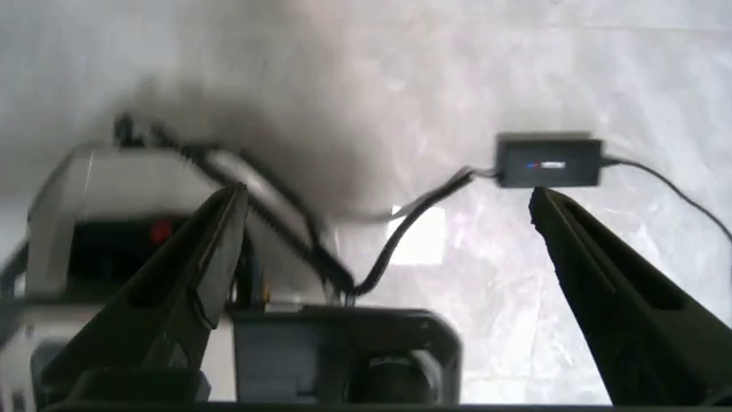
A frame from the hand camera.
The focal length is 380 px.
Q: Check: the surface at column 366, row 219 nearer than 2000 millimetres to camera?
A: yes
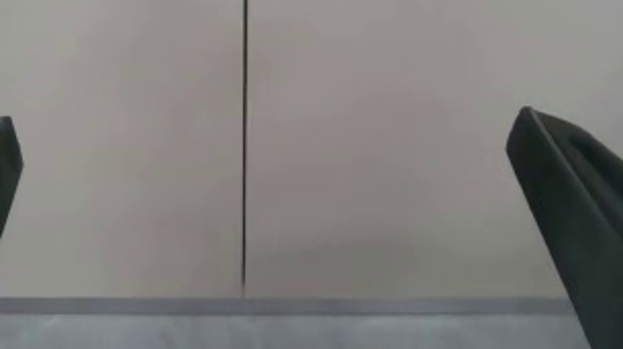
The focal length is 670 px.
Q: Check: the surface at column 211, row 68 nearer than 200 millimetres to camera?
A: no
